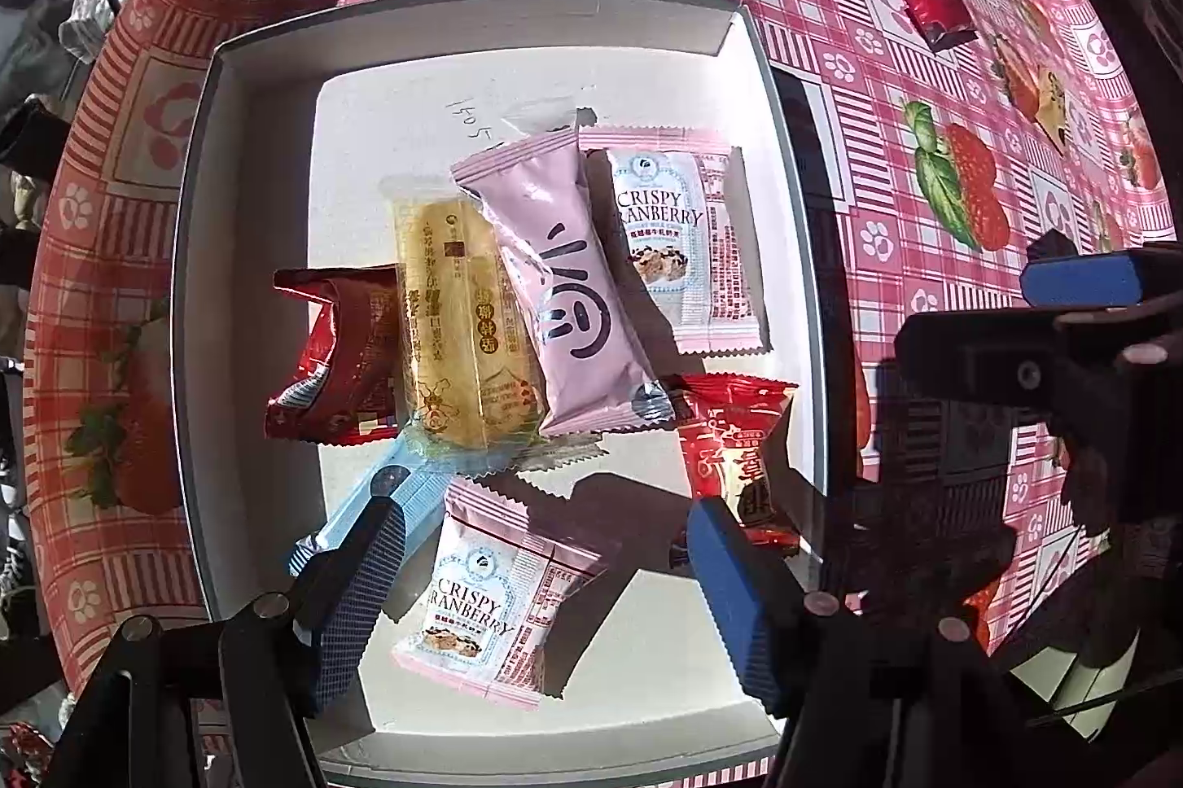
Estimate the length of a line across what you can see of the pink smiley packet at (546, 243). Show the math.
Real size: about 9.3 cm
Endpoints: (512, 143), (609, 430)
Size in pixels = sqrt((609 - 512)^2 + (430 - 143)^2) = 303 px
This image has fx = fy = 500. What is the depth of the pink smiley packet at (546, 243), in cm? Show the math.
Distance = focal length * real size / size in pixels = 500 * 9.3 / 303 = 15.3 cm
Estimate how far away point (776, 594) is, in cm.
7.5
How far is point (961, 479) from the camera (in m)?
0.181
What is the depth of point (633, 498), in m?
0.171
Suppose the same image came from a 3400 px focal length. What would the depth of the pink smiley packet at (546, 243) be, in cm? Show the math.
Distance = focal length * real size / size in pixels = 3400 * 9.3 / 303 = 104.4 cm
